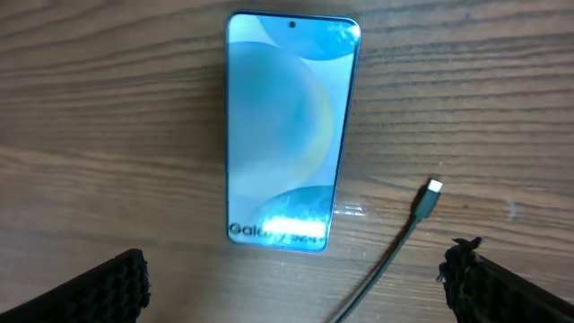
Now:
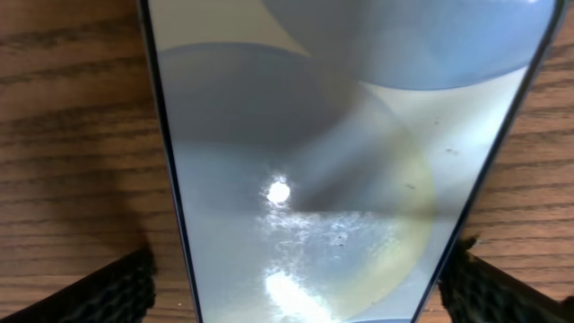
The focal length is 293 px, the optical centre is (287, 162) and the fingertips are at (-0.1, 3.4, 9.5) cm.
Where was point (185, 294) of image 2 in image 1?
[219, 173]
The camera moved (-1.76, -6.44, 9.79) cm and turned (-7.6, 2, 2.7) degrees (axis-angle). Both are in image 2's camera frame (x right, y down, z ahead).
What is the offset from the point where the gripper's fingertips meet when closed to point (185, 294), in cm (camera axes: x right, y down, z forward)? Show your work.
In image 1: (219, 173)
Lens distortion: small
With the camera's turn undone = (219, 173) rotated by (7.6, -2, -2.7) degrees = (208, 137)
Parallax in y = 137 - 294 = -157 px
Pixels from centre = 137 - 162 = -25 px
Depth = (focal length * move down - pixels from centre * move ahead) / parallax = (293 * (-6.44) - (-25) * 9.79) / (-157) = (-1886.92 - (-244.75)) / (-157) = -1642.17 / (-157) = 10.5 cm
Right of the camera = (x - centre x) * depth / focal length = (185 - 287) * 10.5 / 293 = -3.7 cm
Down from the camera = (y - centre y) * depth / focal length = (294 - 162) * 10.5 / 293 = 4.7 cm
Offset = (right, down, depth) - fingertips = (-3.7, 4.7, 10.5) - (-0.1, 3.4, 9.5) = (-3.6, 1.3, 1.0) cm
If I closed now, would that point be between the fingertips? maybe
